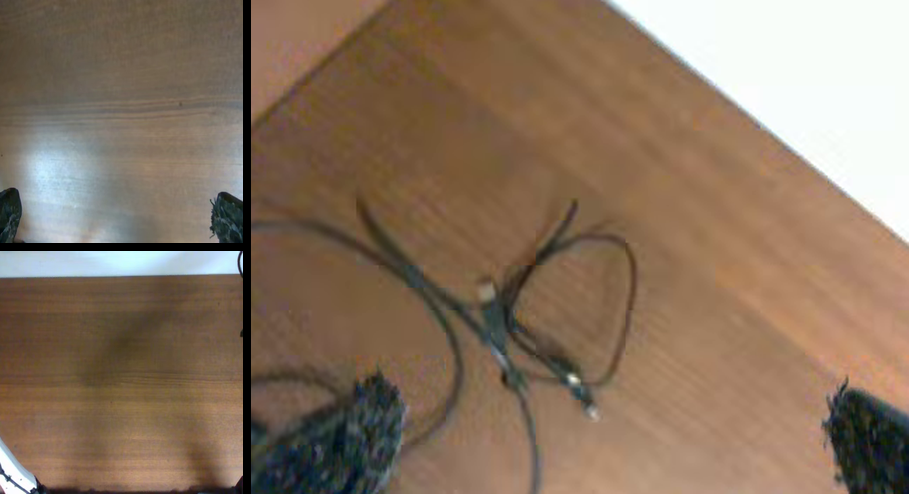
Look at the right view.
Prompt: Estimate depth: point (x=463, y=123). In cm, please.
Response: Roughly 37.5 centimetres

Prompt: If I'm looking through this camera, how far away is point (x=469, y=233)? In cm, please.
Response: Roughly 35.7 centimetres

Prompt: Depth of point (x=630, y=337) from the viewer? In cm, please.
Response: Roughly 35.3 centimetres

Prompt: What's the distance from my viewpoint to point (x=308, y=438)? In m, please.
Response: Roughly 0.073 metres

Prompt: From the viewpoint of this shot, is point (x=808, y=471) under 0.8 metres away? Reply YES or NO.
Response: YES

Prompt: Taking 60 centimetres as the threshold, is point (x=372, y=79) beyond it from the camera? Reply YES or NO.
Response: NO

